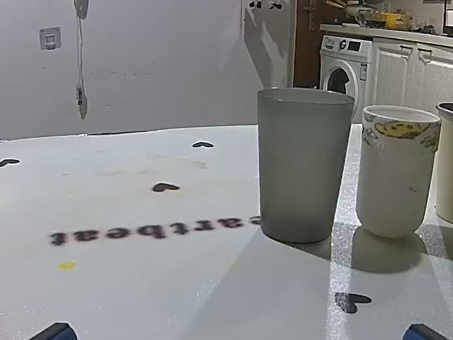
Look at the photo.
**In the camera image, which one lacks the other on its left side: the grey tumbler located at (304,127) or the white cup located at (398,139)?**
the grey tumbler

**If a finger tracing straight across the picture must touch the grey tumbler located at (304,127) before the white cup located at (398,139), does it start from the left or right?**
left

